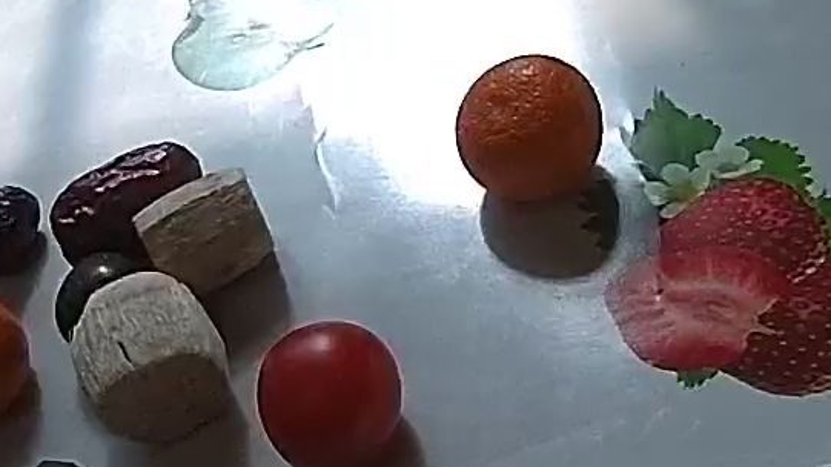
- For the tomato seen at [329, 392], the stationary target, which direction must the orange seen at [529, 126] be moved horizontally in the image?
- Left.
- Against the tomato seen at [329, 392], is the orange seen at [529, 126] down or up in the picture?
- Up.
- Would a finger opening of 3.1 in be too small for the orange seen at [529, 126]?
- No.
